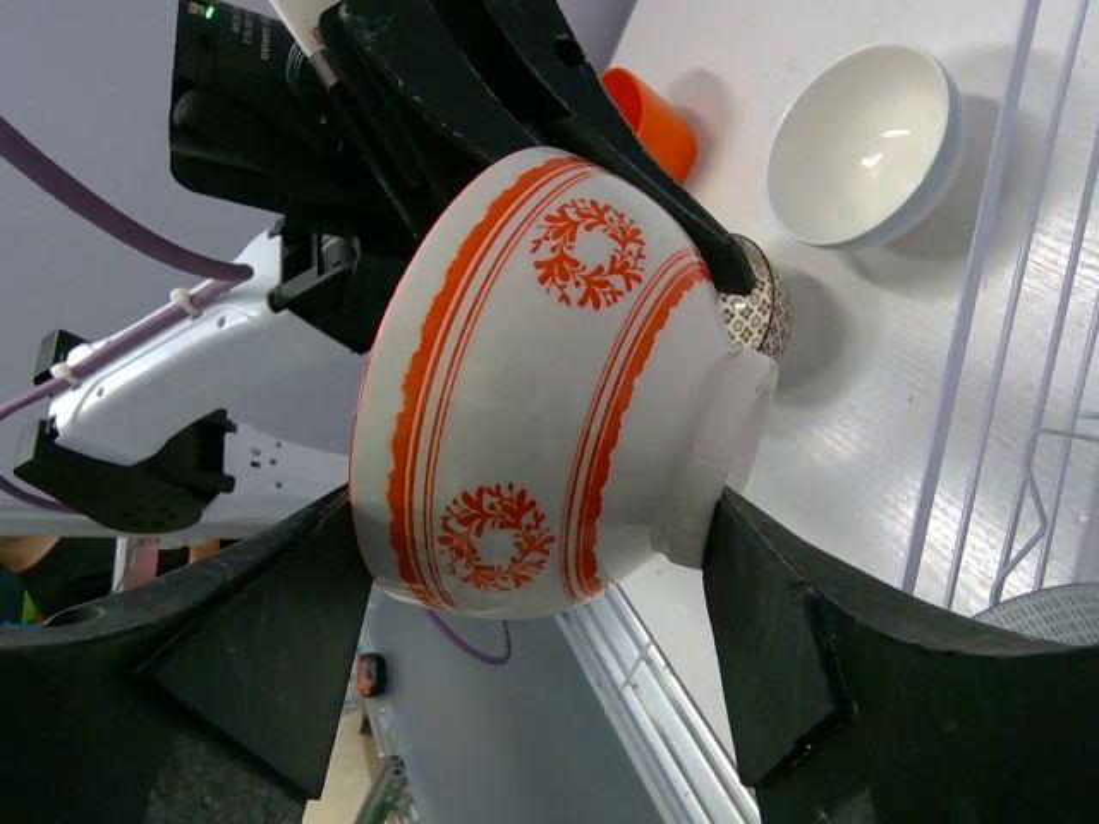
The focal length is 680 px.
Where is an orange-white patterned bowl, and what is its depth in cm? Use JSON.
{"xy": [558, 416], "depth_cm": 11.5}
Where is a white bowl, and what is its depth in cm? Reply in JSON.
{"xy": [868, 146], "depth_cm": 42.6}
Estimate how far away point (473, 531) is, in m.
0.120
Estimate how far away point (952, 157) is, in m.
0.359
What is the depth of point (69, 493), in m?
0.403
